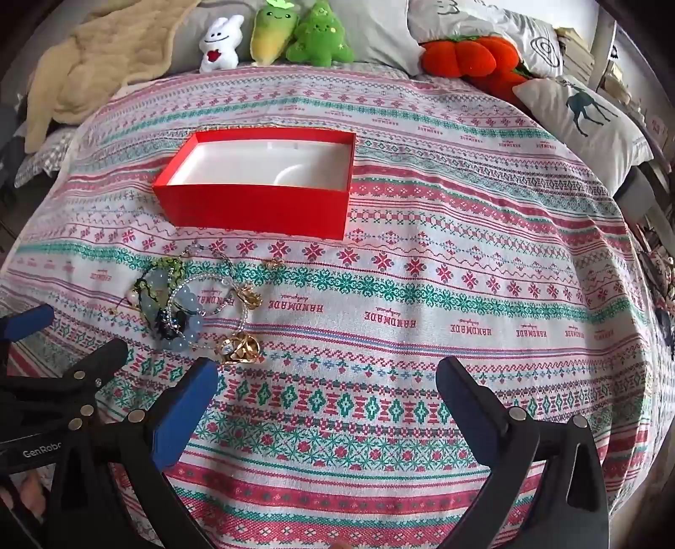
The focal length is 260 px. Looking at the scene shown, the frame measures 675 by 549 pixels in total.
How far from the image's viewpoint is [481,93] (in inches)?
12.43

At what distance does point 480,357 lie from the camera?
175 mm

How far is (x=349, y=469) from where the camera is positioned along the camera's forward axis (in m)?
0.127

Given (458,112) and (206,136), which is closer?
(206,136)

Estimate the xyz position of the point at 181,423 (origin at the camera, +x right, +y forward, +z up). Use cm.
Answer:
(-4.9, 6.7, -4.6)

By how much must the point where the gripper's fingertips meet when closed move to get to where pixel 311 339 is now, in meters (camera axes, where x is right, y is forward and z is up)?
(-0.014, 0.048, -0.001)

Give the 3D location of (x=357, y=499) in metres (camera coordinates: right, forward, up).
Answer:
(0.016, 0.118, -0.131)

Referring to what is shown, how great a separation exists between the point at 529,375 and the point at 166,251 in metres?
0.348

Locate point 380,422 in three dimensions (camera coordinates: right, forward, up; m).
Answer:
(0.032, 0.148, -0.088)

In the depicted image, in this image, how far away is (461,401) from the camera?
3.12 inches

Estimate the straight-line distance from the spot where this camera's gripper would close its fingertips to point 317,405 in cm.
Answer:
4.4

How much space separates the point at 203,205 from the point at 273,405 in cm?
17.2

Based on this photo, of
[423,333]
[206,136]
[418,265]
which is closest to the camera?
[423,333]

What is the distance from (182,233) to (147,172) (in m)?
0.143

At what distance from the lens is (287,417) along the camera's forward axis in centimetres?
14.3

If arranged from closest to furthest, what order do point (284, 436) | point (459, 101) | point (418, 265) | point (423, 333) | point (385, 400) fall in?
point (284, 436)
point (385, 400)
point (423, 333)
point (418, 265)
point (459, 101)

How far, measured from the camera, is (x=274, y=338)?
0.178 m

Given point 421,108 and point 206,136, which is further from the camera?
point 421,108

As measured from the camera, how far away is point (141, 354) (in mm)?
163

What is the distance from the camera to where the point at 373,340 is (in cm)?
18.0

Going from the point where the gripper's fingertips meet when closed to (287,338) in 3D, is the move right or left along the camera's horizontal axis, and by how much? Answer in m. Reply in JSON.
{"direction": "left", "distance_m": 0.031}

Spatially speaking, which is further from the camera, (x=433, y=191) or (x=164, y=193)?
(x=433, y=191)

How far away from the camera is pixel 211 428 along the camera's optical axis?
140 millimetres

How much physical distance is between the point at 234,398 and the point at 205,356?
3.7cm

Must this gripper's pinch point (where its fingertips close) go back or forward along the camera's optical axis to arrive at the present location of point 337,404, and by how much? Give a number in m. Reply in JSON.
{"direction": "forward", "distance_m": 0.022}

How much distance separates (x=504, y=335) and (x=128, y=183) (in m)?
0.448

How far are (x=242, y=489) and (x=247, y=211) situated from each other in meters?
0.204
